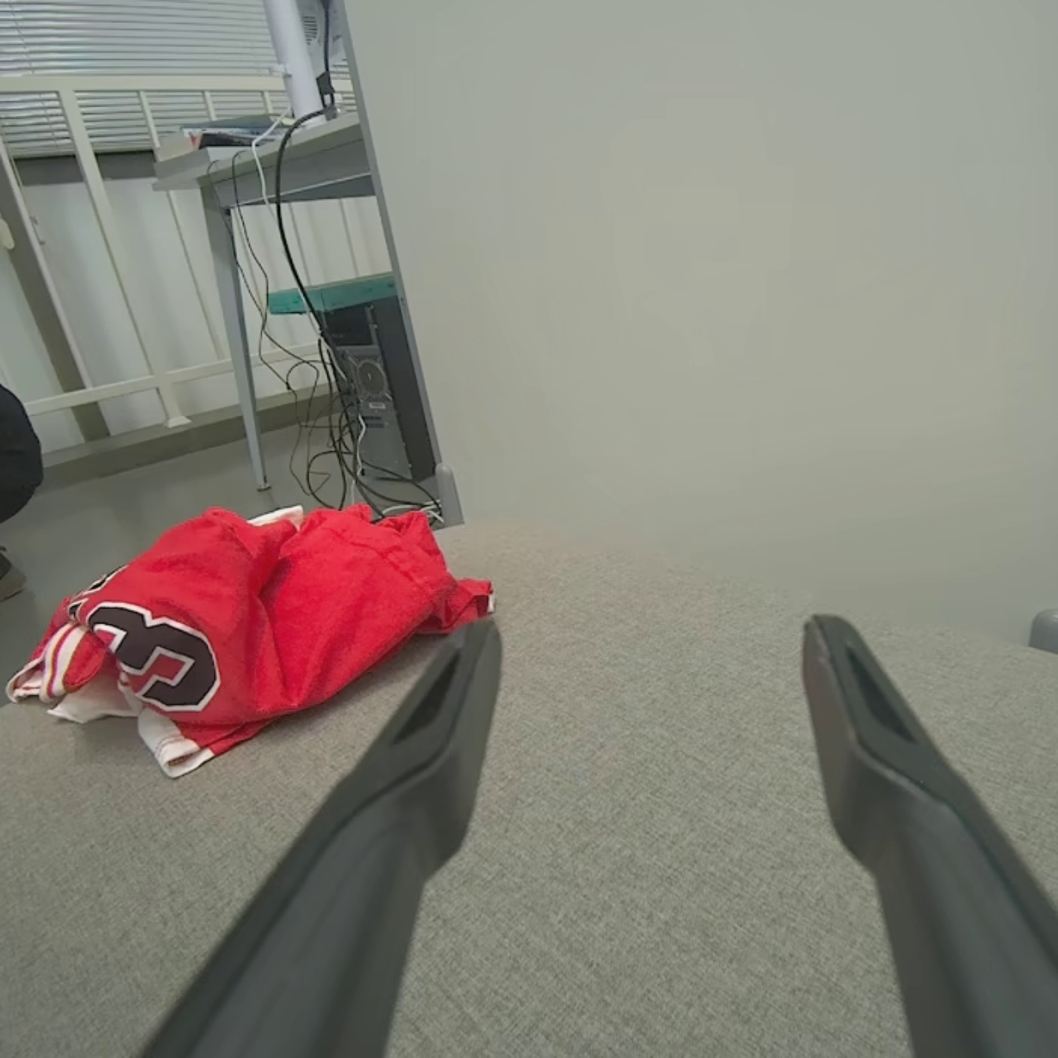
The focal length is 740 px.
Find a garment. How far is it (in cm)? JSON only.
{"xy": [250, 615], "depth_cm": 36.0}
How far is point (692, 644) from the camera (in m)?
0.394
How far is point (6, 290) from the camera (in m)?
1.759
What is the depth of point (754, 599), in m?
0.450
